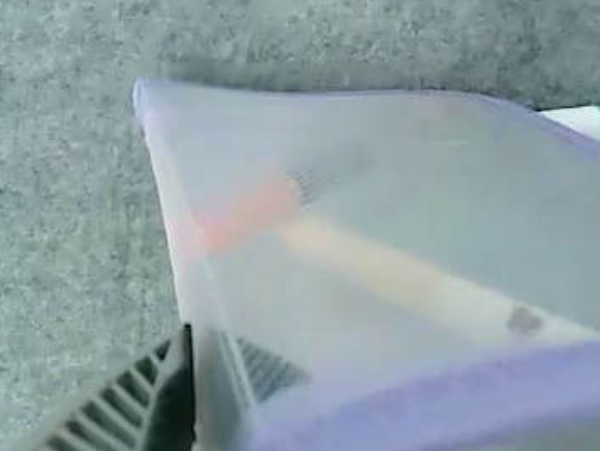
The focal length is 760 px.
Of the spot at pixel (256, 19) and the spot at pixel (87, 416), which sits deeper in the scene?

the spot at pixel (256, 19)

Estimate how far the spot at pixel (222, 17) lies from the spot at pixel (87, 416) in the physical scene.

I get 0.219 m.

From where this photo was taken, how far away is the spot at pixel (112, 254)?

0.284 m.

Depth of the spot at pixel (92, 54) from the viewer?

0.294 m, roughly.

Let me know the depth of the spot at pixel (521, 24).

0.295 m.

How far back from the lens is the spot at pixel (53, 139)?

It's about 0.290 m away.

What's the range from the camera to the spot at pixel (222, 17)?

0.296 m from the camera.

